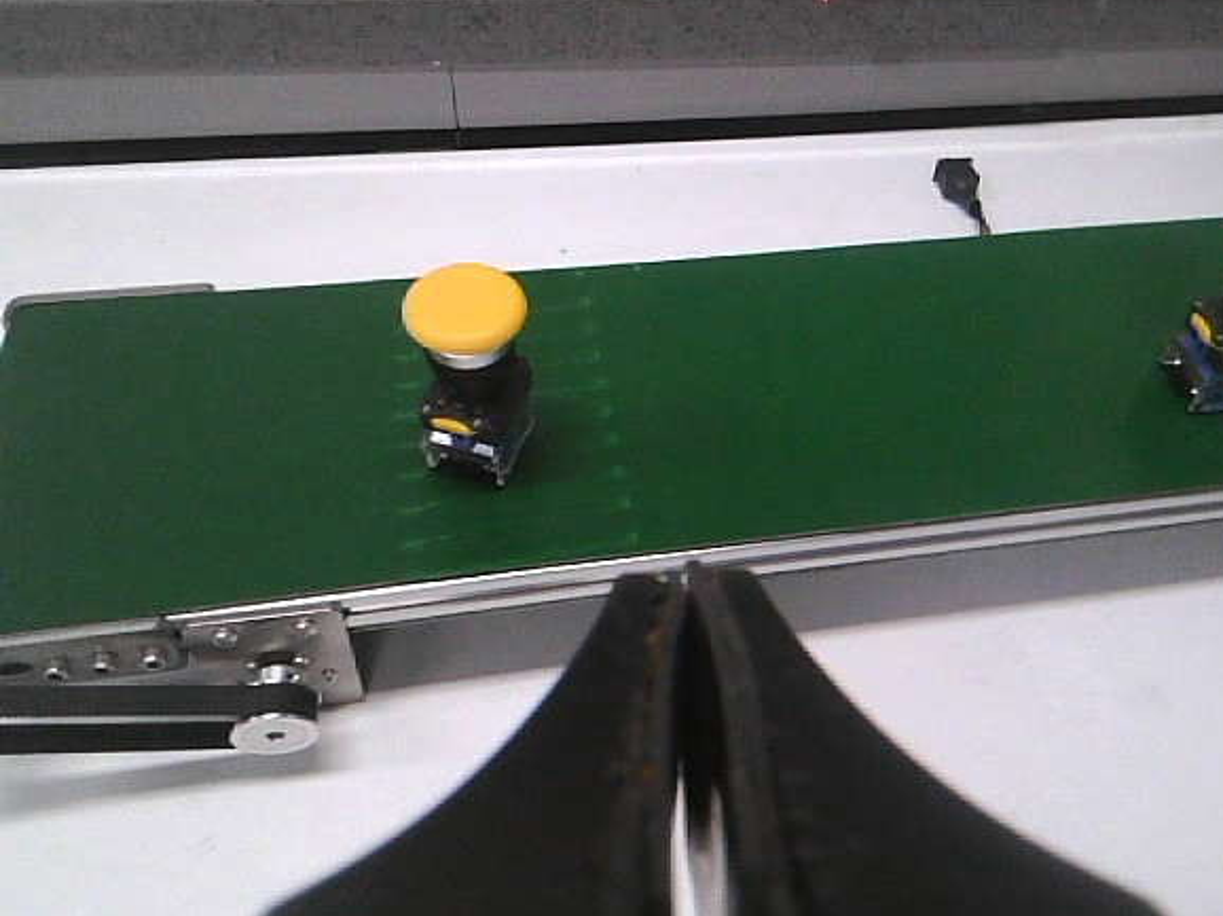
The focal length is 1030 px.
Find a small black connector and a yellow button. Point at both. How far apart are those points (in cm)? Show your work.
Small black connector: at (957, 178), depth ~ 60.0 cm
Yellow button: at (462, 309), depth ~ 32.2 cm
Gap in the image plane ~ 24.9 cm
Depth gap = 60.0 - 32.2 = 27.8 cm
Distance = sqrt(gap in the image plane**2 + depth gap**2) = sqrt(24.9**2 + 27.8**2) = 37.3 cm
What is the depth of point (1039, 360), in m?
0.43
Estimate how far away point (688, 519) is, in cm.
36.5
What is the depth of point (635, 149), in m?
0.62
